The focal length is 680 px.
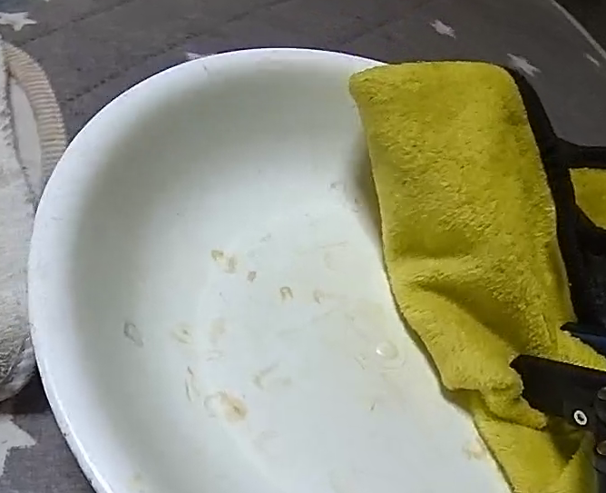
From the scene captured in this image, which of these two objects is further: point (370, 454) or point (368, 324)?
point (368, 324)

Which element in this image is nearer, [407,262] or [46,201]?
[46,201]

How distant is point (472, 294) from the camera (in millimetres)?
223

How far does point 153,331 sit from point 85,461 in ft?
0.18

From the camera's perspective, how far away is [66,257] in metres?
0.16

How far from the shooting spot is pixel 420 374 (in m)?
0.22

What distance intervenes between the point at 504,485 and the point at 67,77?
0.26 m

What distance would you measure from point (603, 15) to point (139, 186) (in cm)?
339.7

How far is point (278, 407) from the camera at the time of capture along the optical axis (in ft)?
0.61

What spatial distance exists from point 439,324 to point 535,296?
3.4 centimetres

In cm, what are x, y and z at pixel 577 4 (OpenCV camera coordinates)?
(131.0, -121.1, 293.9)

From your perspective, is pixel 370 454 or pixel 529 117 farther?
pixel 529 117

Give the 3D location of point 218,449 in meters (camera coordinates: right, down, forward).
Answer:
(-0.022, 0.052, 0.168)

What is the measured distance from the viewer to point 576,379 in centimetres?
19.6

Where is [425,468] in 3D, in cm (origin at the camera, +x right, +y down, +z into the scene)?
(3.7, 6.4, 19.0)

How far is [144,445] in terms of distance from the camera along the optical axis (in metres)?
0.14

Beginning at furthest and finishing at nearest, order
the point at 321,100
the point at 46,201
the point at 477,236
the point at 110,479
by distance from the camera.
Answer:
the point at 321,100 > the point at 477,236 > the point at 46,201 > the point at 110,479

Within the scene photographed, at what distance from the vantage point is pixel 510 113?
222mm

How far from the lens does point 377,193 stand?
0.783 feet

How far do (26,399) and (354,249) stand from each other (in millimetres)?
125

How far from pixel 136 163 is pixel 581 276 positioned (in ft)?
0.52

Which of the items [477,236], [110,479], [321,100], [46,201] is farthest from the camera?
[321,100]

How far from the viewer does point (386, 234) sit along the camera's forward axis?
239 millimetres
